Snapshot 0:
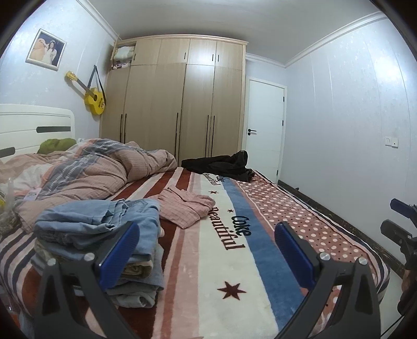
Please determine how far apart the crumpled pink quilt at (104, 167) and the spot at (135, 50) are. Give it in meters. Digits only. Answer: 2.19
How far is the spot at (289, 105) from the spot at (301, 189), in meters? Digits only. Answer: 1.57
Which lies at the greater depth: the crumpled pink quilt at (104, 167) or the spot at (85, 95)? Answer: spot at (85, 95)
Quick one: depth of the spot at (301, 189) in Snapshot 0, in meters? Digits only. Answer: 2.24
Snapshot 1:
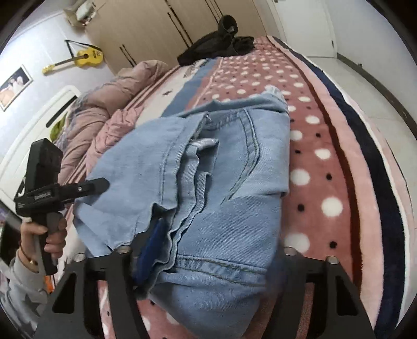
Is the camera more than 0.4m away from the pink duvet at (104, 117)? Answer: Yes.
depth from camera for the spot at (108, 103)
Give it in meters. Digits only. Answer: 0.74
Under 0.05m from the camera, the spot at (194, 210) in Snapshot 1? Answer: No.
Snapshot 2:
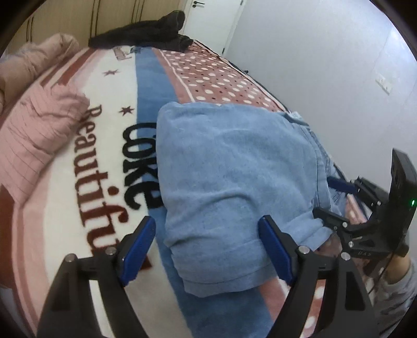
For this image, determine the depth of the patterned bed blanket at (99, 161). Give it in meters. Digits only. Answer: 0.17
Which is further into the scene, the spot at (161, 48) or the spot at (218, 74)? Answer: spot at (161, 48)
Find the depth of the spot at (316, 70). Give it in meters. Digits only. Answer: 1.00
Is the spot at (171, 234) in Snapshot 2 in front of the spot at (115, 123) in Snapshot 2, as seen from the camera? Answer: Yes.
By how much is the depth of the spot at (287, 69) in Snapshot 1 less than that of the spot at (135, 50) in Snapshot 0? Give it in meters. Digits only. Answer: 1.42
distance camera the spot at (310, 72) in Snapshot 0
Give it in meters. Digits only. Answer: 1.75
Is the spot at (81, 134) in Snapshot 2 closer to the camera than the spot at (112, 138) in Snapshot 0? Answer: Yes.
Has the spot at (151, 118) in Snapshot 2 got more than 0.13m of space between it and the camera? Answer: Yes.
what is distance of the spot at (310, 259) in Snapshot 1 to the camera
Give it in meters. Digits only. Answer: 0.07
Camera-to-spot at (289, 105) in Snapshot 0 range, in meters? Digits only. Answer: 2.51
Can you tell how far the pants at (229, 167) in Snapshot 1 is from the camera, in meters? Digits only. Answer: 0.12
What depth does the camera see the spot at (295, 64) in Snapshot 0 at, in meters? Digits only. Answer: 2.09
